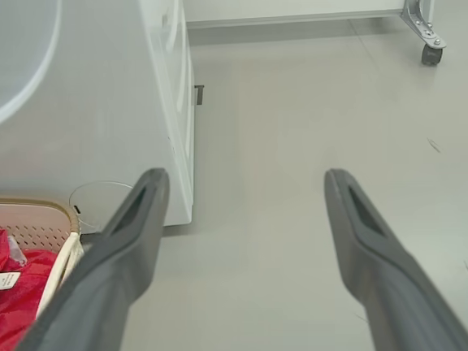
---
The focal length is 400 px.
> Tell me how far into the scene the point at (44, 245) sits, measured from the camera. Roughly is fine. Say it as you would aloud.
Fifty-four centimetres.
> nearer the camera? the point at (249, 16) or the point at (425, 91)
The point at (425, 91).
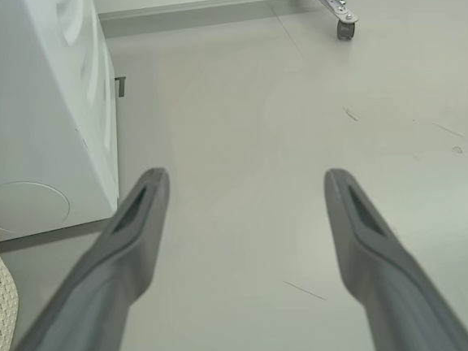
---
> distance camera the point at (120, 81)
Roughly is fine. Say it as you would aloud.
Ninety-three centimetres.
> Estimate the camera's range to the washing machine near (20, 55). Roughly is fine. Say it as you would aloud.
Forty centimetres.
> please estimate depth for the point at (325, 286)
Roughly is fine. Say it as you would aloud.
Fifty-three centimetres.
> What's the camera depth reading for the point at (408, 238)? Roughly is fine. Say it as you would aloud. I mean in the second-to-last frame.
Sixty centimetres.
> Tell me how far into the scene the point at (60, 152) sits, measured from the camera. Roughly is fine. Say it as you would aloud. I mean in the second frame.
Forty-nine centimetres.
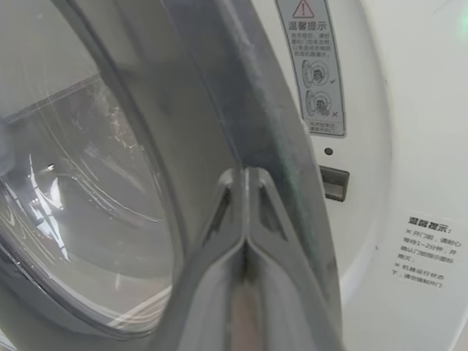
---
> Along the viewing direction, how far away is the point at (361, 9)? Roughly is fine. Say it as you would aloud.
Twenty centimetres.
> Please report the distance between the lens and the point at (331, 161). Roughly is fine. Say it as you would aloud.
Twenty-five centimetres.
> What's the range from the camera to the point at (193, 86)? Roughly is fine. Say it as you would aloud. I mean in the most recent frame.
Twelve centimetres.
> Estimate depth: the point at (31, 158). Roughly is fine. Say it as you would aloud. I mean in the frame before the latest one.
Forty-eight centimetres.
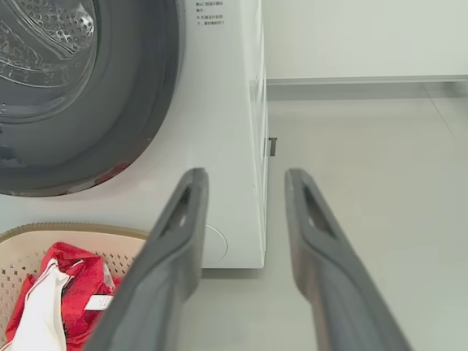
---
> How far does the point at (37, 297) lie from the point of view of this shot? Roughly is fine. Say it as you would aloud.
Fifty-three centimetres.
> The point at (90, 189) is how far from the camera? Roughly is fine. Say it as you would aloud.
Fifty-one centimetres.
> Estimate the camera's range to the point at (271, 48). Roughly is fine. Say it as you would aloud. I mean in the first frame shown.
One hundred twelve centimetres.
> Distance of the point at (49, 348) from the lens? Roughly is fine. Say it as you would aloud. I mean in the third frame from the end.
Six centimetres.
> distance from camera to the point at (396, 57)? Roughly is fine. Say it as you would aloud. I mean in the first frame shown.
One hundred two centimetres.
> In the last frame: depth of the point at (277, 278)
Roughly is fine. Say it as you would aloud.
Sixty-seven centimetres.
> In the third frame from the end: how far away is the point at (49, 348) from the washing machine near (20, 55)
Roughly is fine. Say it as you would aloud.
Forty-one centimetres.
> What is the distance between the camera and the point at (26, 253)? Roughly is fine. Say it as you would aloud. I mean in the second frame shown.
Fifty-nine centimetres.
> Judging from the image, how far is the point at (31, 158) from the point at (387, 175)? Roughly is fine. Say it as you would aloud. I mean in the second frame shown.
Fifty-four centimetres.
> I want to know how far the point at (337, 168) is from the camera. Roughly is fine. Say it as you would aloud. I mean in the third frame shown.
Twenty-five centimetres.
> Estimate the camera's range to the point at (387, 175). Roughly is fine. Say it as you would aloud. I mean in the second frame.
Sixty-seven centimetres.
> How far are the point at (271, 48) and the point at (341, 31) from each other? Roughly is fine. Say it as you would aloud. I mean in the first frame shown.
Twenty-three centimetres.
